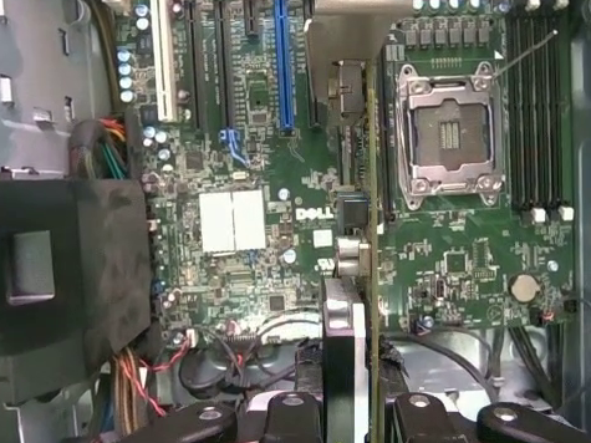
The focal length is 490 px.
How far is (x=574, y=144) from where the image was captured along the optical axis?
342 millimetres

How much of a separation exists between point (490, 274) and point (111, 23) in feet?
1.06

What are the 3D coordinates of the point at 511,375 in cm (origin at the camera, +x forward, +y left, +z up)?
(37.8, -17.1, -12.1)

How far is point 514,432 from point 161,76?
1.012ft

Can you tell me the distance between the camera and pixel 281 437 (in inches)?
3.58

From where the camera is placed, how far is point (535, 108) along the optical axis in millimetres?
340

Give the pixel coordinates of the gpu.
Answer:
(356, 270)

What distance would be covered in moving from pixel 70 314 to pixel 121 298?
5.3cm

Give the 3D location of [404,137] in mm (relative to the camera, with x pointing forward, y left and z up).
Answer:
(344, -78, 60)

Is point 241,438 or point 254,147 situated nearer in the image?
point 241,438

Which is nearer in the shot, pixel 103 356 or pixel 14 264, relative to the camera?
pixel 14 264

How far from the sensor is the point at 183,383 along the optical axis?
0.35 meters

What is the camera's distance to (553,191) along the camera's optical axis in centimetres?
34.4

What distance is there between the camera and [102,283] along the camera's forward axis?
262 mm

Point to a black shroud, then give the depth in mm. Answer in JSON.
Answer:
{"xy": [39, 270], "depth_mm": 227}

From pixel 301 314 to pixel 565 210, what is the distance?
20.0 centimetres

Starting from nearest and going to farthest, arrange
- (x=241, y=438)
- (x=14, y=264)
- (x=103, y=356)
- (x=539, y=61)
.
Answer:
(x=241, y=438) < (x=14, y=264) < (x=103, y=356) < (x=539, y=61)

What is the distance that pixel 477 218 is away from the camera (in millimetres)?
350

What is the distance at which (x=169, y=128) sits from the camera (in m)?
0.35

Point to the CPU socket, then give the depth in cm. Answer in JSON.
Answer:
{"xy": [449, 139], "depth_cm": 34.3}
